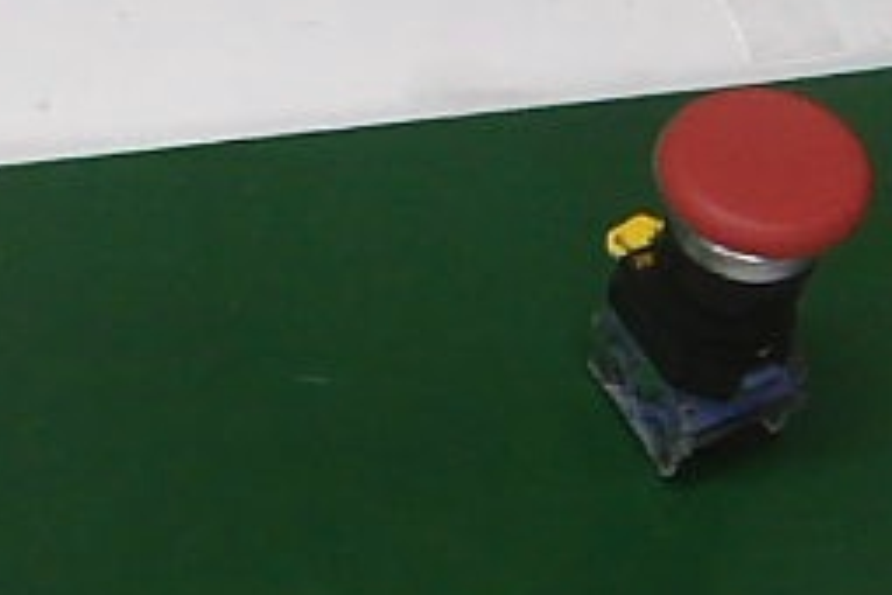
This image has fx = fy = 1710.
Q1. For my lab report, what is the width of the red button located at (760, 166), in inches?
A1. 1.4 in

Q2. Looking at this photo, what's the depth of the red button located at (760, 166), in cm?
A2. 29.3 cm

